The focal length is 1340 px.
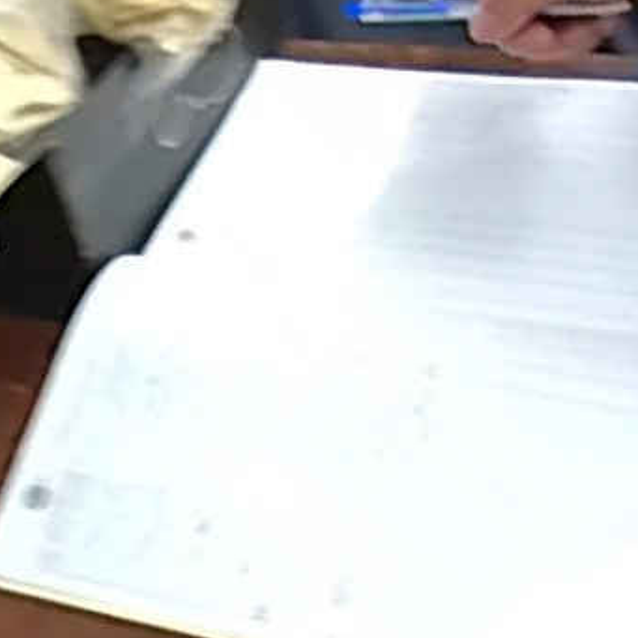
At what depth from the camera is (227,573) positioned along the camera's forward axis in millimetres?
553

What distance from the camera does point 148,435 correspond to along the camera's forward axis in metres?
0.582

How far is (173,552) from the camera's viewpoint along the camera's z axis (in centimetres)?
56.1

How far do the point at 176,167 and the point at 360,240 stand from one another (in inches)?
4.49

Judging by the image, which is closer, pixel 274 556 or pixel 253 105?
pixel 274 556

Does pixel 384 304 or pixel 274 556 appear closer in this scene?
pixel 274 556

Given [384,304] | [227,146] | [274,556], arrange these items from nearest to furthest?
[274,556] < [384,304] < [227,146]

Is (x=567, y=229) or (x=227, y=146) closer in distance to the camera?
(x=567, y=229)

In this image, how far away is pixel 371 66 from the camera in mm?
796

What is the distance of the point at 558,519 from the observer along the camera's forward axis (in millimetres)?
547

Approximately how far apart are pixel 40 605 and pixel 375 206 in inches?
9.81

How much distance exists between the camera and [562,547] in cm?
54.3

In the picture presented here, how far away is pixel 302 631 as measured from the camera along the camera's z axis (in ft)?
1.762

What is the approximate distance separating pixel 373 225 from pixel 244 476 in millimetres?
157

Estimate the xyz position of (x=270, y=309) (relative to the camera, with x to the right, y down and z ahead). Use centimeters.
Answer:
(-2.2, -0.5, 61.3)

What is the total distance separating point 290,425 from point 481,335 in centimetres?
9.4

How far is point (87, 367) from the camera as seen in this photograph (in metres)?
0.603

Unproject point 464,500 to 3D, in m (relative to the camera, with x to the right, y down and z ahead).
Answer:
(0.060, 0.073, 0.555)

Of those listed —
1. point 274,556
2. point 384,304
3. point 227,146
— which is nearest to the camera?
point 274,556

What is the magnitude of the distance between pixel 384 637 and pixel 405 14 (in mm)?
294

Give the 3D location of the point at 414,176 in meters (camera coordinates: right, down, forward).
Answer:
(0.050, -0.074, 0.691)

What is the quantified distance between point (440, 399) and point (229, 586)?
0.375 ft

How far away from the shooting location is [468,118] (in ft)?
2.388
